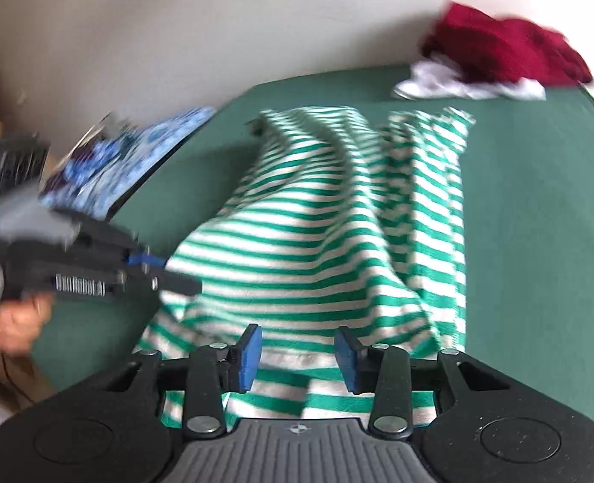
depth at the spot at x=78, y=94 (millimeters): 981
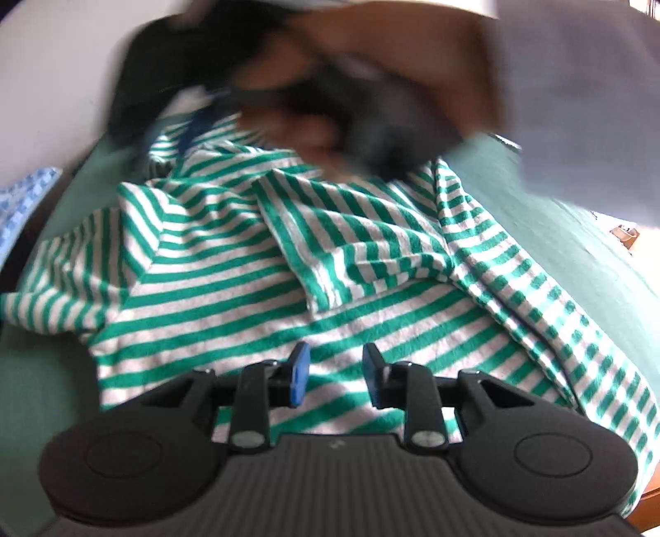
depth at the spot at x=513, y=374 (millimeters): 179
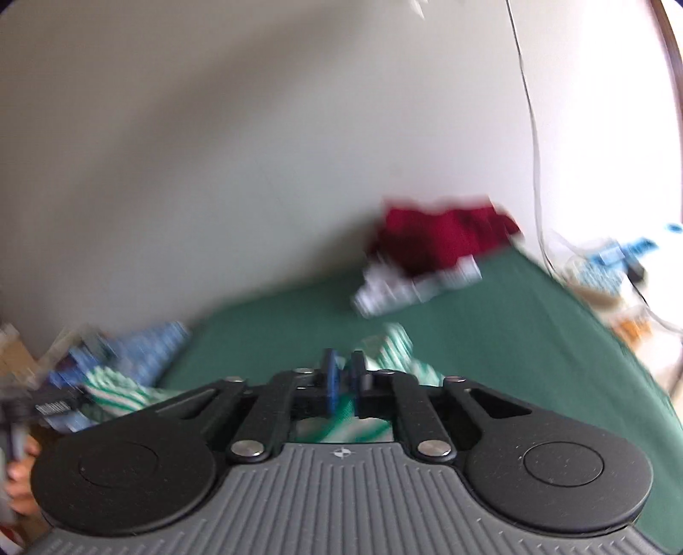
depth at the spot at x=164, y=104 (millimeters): 640
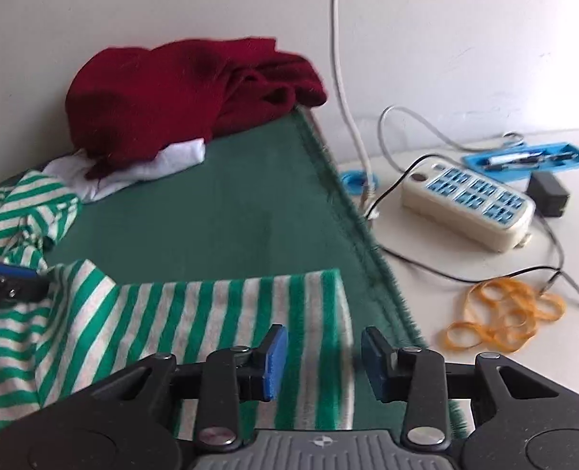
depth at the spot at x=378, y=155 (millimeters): 590
